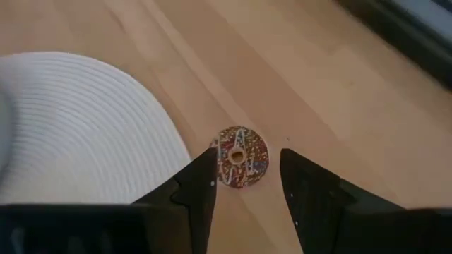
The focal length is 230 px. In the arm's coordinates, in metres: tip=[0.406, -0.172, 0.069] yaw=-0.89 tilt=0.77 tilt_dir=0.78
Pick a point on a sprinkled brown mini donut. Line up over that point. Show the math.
Sprinkled brown mini donut: at (240, 166)
Where the gripper would land: (248, 185)
Gap right in the image: about -0.006 m
Gap up in the image: about 0.014 m
Image right, in the arm's axes = (cos(yaw), sin(yaw)) = (cos(-0.89), sin(-0.89)) = (0.629, -0.777)
Image up, in the arm's axes = (-sin(yaw), cos(yaw)) = (0.777, 0.629)
Move = gap right * image right + gap up * image up = -0.006 * (0.629, -0.777) + 0.014 * (0.777, 0.629) = (0.007, 0.013) m
Goal = tip + move = (0.406, -0.172) + (0.007, 0.013) = (0.413, -0.159) m
Length of the move = sqrt(0.007^2 + 0.013^2) = 0.015 m
Already lined up (within 0.02 m)? 0.015 < 0.02, so yes
